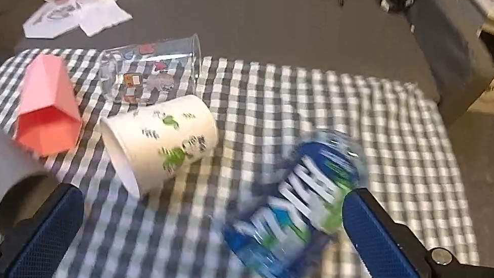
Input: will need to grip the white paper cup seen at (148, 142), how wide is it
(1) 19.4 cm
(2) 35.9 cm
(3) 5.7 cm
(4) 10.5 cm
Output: (3)
